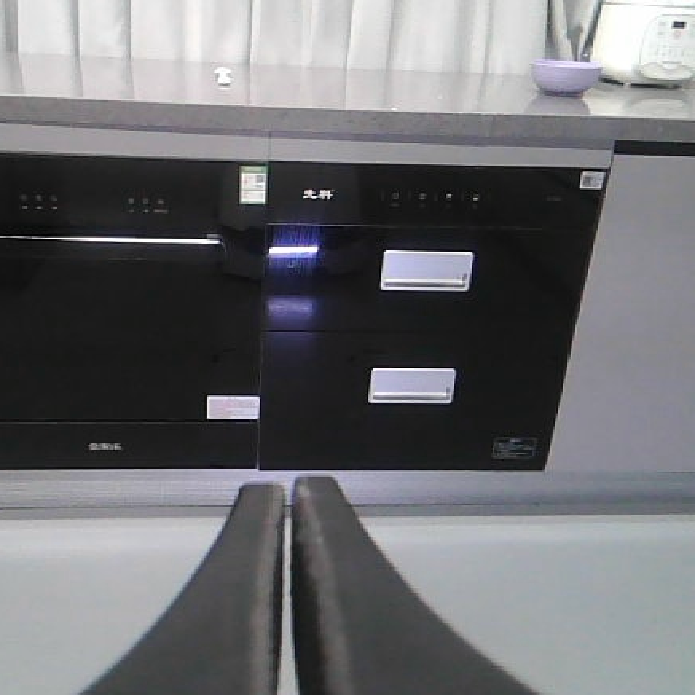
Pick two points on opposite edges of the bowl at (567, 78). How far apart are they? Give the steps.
True size ≈ 11.7 cm
Opposite edges: (533, 78), (598, 78)
Apparent size = 598 − 533 = 65 px
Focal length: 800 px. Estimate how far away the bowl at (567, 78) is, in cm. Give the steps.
Distance = focal length × true size / apparent size = 800 × 11.7 / 65 = 144.0 cm
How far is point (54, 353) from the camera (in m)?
1.446
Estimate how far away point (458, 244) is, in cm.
141.8
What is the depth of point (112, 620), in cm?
135.6
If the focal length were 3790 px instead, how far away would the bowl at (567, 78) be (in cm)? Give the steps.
Distance = focal length × true size / apparent size = 3790 × 11.7 / 65 = 682.2 cm
